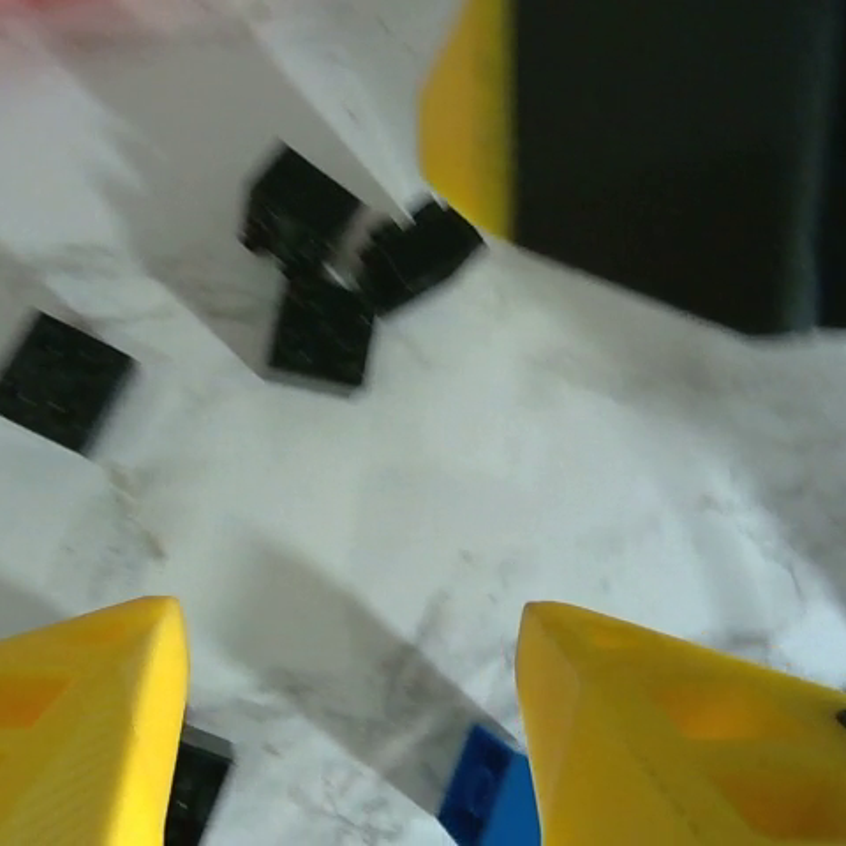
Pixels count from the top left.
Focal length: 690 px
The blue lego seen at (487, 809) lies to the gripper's right.
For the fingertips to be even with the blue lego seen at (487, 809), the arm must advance 1.8 inches.
